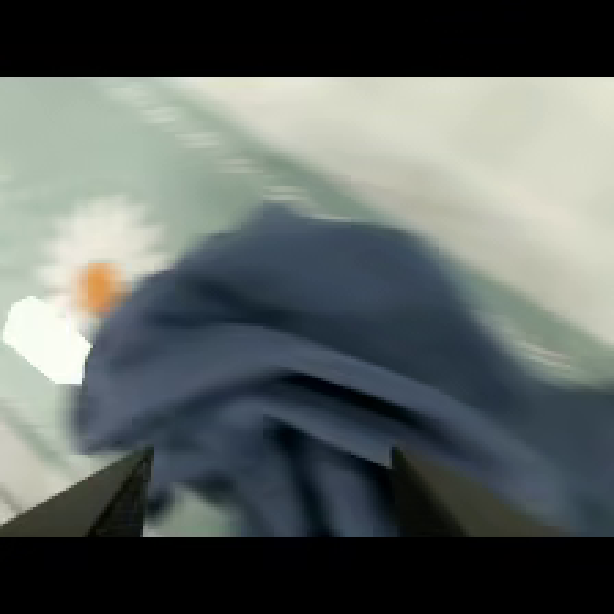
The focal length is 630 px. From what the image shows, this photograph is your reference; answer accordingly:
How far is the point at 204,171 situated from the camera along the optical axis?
402mm

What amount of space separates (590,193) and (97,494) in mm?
260

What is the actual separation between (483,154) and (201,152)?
17.4 cm

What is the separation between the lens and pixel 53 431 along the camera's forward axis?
1.632 feet

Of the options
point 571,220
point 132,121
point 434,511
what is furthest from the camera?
point 132,121

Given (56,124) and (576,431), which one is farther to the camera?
(56,124)

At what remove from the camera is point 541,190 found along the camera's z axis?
303mm

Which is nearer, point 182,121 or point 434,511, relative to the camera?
point 434,511

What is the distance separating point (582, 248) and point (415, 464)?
18.0 centimetres

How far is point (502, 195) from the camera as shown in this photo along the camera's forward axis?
31.7 centimetres

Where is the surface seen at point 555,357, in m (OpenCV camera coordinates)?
(0.149, 0.009, 0.326)

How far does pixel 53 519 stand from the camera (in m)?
0.138

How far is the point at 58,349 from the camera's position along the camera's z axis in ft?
1.583

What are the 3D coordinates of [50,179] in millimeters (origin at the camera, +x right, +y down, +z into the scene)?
(-160, -120, 467)

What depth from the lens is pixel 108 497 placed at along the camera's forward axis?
15.3 centimetres

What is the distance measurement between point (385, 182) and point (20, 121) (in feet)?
0.960

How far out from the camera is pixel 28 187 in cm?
47.8

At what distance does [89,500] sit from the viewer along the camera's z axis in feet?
0.490

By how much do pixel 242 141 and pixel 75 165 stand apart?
0.141 meters

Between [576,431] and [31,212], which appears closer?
[576,431]

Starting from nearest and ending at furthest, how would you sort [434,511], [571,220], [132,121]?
[434,511] < [571,220] < [132,121]

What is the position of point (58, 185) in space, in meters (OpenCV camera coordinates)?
(-0.153, -0.115, 0.464)

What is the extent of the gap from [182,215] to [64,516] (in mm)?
302
